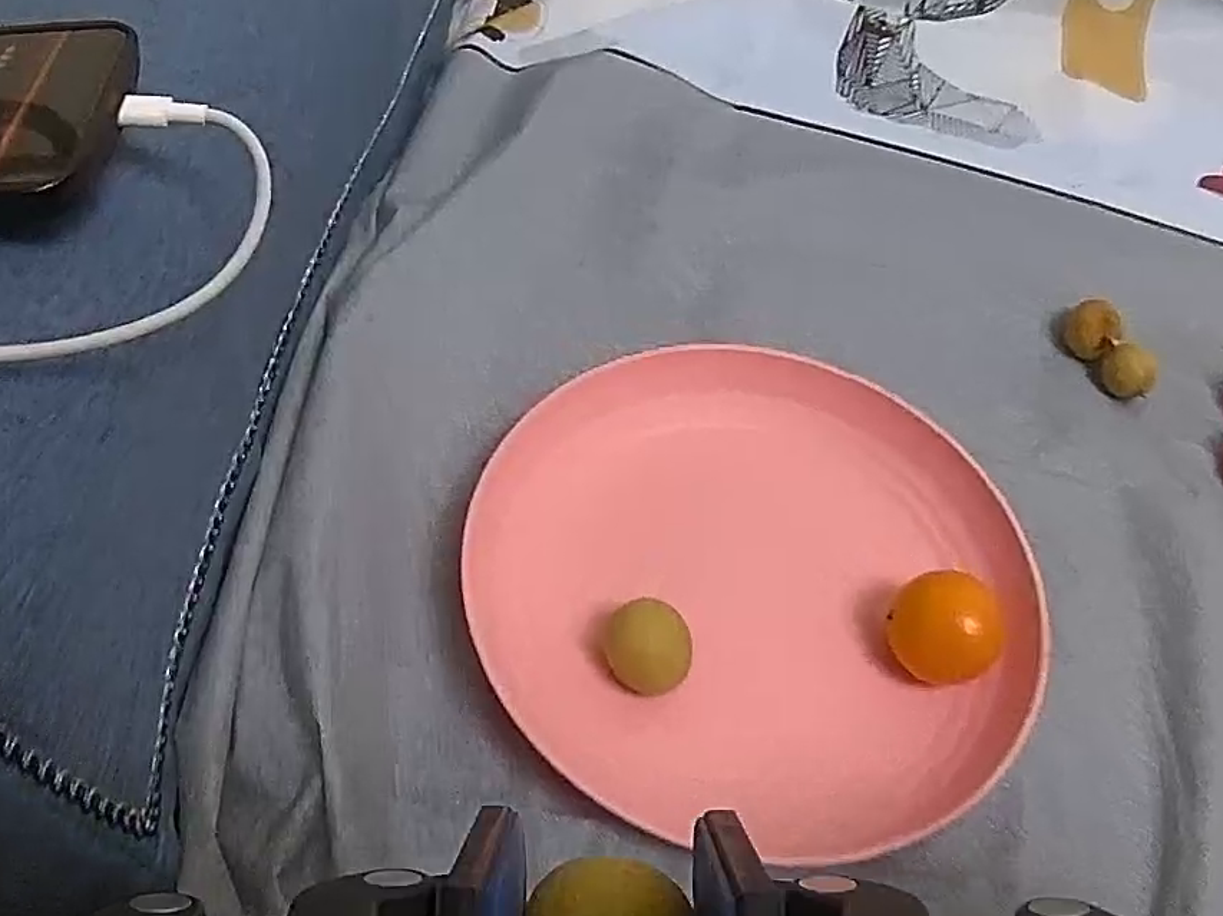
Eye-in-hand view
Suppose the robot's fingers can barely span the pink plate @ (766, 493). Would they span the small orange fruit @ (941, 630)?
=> yes
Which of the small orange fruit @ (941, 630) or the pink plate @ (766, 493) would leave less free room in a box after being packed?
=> the pink plate
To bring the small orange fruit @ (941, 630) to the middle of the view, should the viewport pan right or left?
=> right
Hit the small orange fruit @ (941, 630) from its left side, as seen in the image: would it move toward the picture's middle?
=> no
